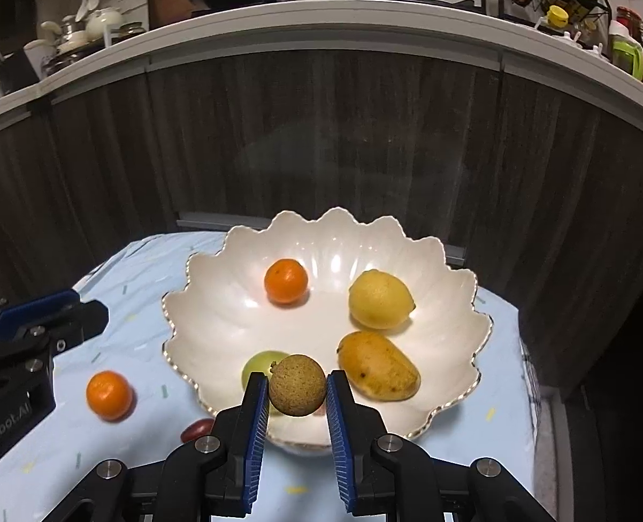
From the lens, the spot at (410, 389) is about 24.3 cm away.
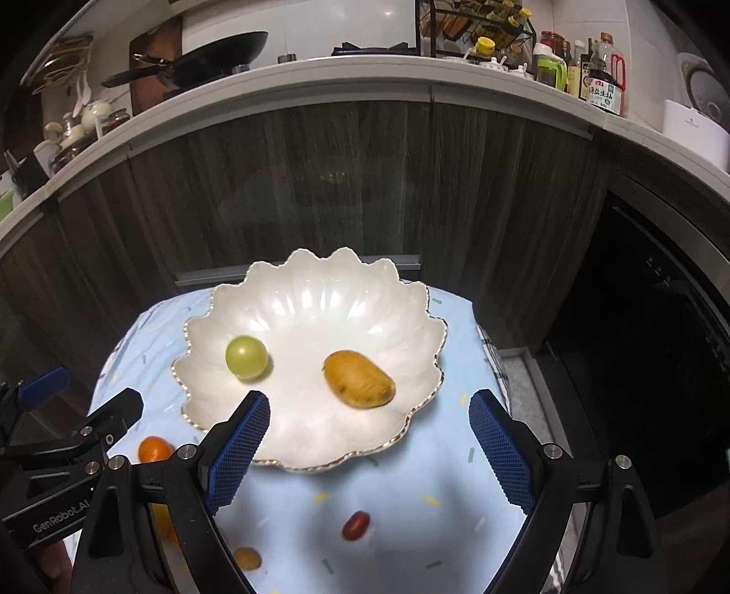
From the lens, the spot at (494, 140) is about 39.1 cm away.
